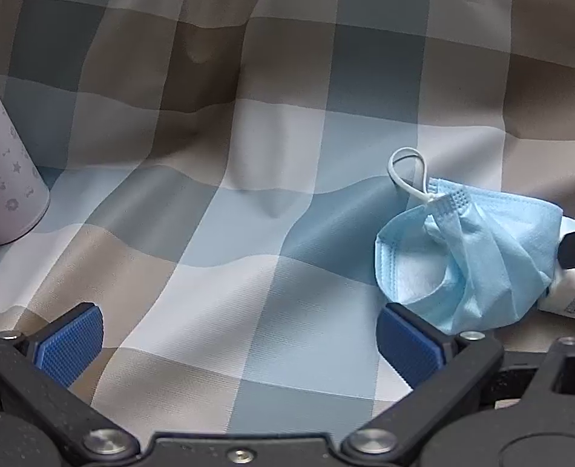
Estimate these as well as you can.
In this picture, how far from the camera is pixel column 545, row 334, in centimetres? 21.4 centimetres.
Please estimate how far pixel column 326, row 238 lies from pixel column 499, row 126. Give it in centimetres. 15.2 centimetres.
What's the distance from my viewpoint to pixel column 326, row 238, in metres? 0.229 metres.
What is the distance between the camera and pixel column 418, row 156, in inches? 10.2 inches.
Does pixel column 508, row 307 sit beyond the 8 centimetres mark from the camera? Yes.
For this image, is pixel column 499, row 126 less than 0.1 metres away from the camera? No.
